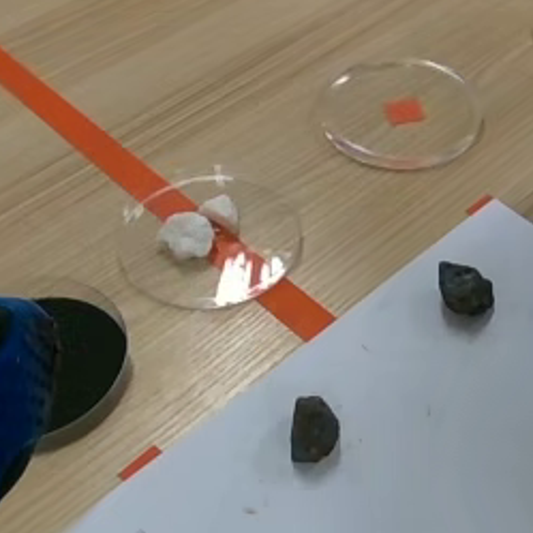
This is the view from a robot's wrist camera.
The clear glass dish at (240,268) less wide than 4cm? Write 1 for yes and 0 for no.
0
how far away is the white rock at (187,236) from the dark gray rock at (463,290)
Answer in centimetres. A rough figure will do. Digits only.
13
